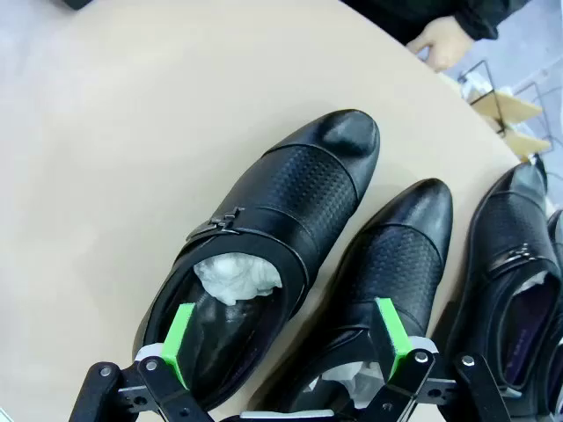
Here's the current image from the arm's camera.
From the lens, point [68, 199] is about 23.8 centimetres away.
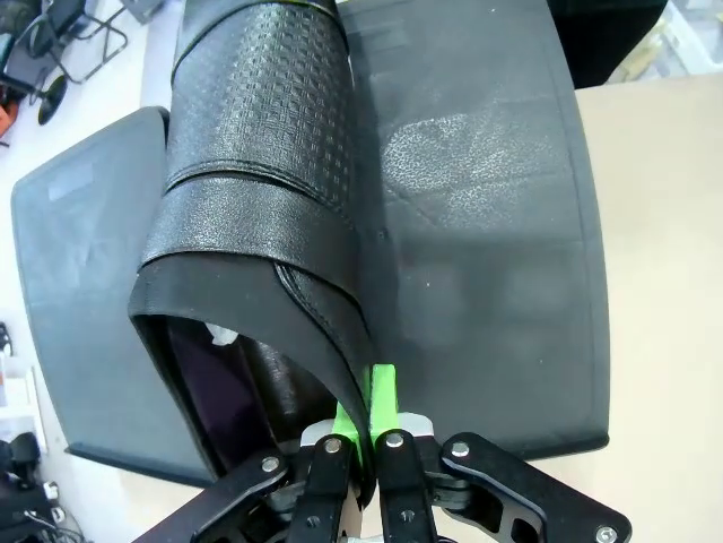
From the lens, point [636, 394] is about 23.0 centimetres away.
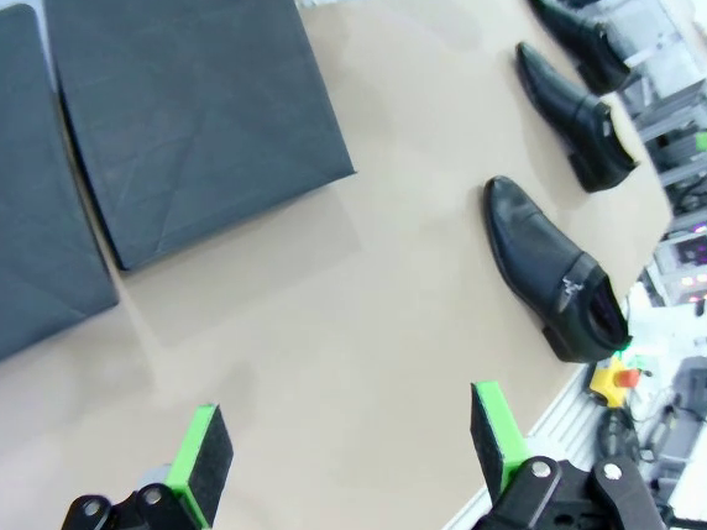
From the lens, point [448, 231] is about 51.0 centimetres away.
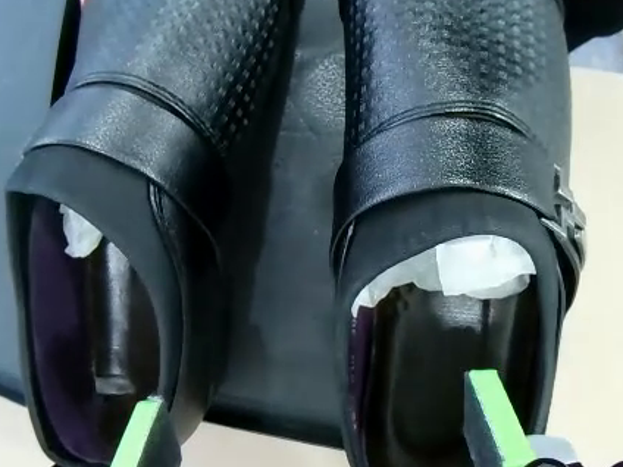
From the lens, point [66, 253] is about 20.2 centimetres away.
